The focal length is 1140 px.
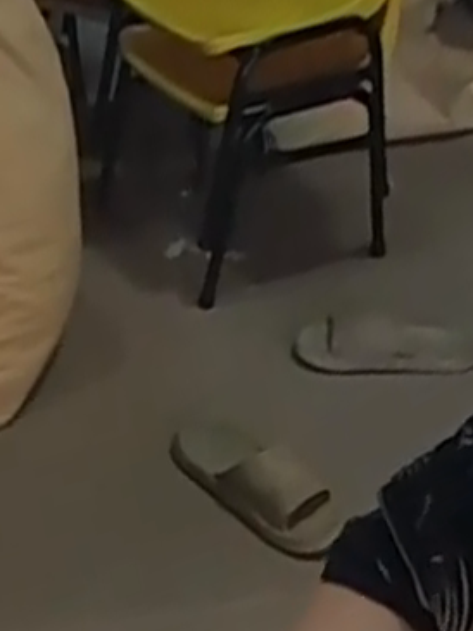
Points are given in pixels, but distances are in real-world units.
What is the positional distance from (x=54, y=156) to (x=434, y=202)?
713mm

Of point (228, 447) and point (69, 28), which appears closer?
point (228, 447)

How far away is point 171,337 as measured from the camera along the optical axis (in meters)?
1.582

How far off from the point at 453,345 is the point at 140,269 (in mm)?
471

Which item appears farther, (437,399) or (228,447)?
(437,399)

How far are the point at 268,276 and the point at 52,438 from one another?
470mm

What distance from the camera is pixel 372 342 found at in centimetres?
156.9

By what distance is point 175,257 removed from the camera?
174.4 cm

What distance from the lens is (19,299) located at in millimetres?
1417

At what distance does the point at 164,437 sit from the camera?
139.8cm

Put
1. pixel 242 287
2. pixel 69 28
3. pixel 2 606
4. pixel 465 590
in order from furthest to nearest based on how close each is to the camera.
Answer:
pixel 69 28 → pixel 242 287 → pixel 2 606 → pixel 465 590

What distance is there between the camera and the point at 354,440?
1.406m

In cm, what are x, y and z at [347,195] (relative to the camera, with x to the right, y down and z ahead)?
(16.7, -17.8, 176.3)

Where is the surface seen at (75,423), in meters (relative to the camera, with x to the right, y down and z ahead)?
(-0.206, 0.137, 1.443)

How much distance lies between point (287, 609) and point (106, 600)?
0.200 m

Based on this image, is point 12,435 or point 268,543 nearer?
point 268,543

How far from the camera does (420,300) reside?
1.761 meters

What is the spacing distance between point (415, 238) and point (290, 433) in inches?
21.33

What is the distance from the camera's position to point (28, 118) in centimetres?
134.5

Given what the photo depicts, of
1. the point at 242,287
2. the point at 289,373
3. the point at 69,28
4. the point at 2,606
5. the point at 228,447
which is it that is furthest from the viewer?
the point at 69,28

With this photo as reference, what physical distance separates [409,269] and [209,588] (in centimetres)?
72.8

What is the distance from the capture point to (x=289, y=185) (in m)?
1.701

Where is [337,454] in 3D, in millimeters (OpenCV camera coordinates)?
(123, 169, 1379)
